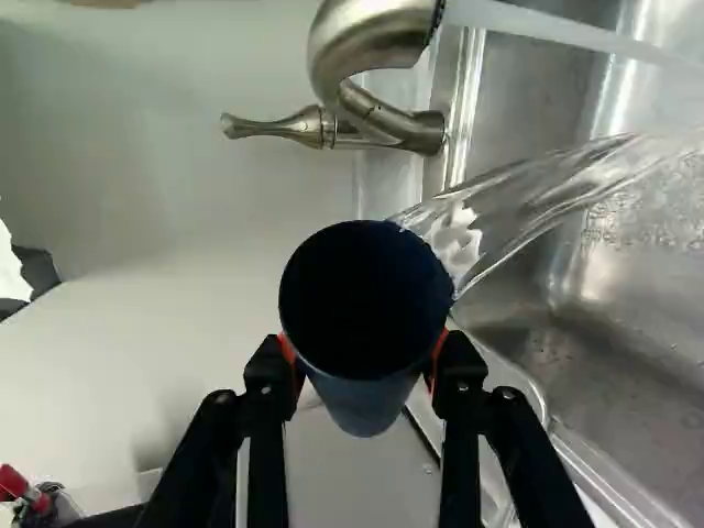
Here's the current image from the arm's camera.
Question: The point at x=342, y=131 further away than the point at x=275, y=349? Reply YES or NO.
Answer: YES

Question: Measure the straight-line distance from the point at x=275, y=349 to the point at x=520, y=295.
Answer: roughly 40.1 centimetres

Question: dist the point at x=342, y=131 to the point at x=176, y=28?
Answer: roughly 24.4 centimetres

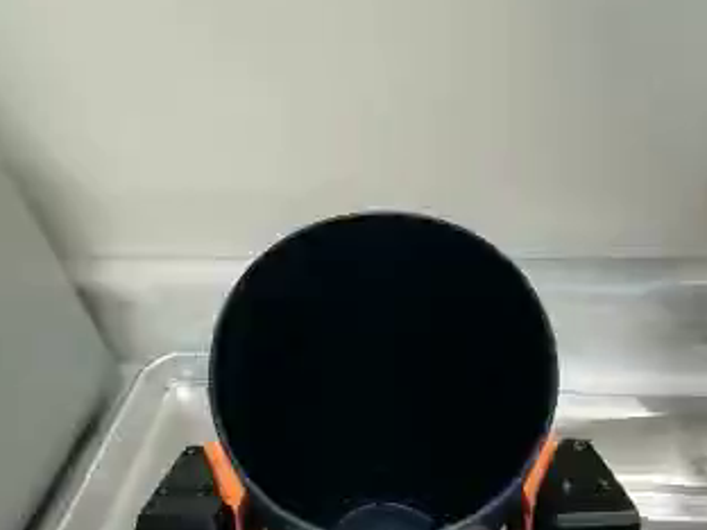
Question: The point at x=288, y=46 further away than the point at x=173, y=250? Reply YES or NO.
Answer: NO

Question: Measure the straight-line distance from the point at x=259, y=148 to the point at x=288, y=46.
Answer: roughly 7.2 centimetres

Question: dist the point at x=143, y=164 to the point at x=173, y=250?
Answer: roughly 7.4 centimetres

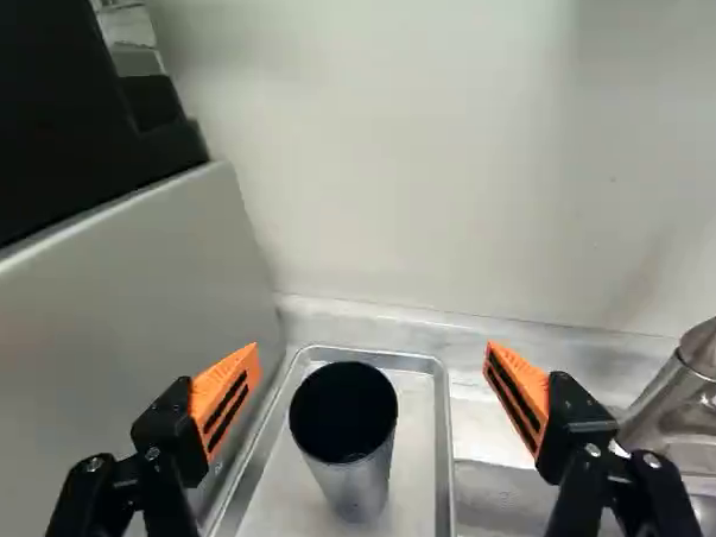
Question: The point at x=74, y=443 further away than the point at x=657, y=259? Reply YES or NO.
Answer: NO

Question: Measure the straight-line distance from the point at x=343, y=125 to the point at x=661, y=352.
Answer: roughly 49.8 centimetres

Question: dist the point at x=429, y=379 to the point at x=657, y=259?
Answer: roughly 31.7 centimetres

